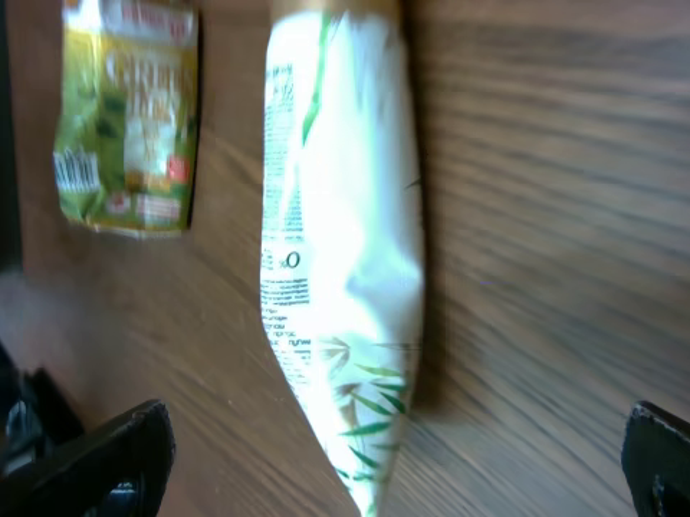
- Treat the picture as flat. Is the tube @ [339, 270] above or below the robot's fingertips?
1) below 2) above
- 2
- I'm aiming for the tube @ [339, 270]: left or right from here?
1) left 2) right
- 1
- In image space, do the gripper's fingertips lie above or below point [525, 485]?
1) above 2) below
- 1
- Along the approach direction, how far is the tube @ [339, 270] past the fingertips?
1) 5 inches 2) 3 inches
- 2
